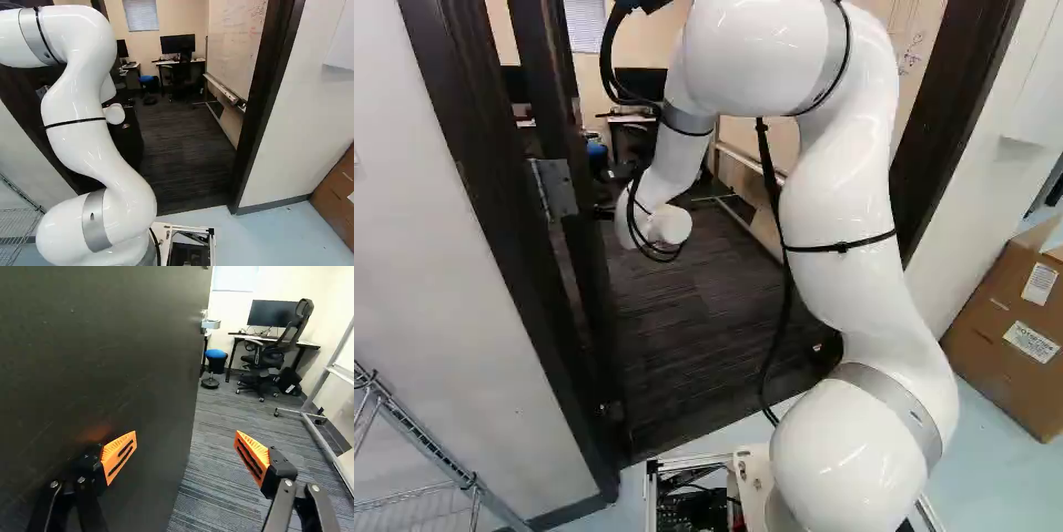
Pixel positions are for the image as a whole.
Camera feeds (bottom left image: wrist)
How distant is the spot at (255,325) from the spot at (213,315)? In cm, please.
82.2 cm.
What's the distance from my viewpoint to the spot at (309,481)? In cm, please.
98.4 cm.
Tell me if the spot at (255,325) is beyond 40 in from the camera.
Yes.
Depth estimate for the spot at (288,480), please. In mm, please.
105 mm.
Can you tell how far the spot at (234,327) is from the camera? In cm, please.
251.5 cm.
